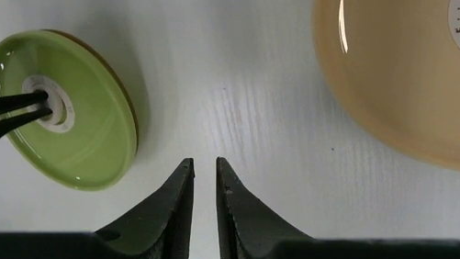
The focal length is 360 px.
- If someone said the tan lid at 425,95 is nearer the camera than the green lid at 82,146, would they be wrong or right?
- Right.
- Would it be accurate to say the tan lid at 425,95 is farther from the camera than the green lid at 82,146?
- No.
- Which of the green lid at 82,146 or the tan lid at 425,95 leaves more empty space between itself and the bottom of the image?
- The tan lid.
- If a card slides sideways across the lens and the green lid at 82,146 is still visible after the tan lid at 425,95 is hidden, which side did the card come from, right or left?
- Right.
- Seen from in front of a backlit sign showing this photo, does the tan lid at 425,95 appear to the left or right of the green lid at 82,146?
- Right.
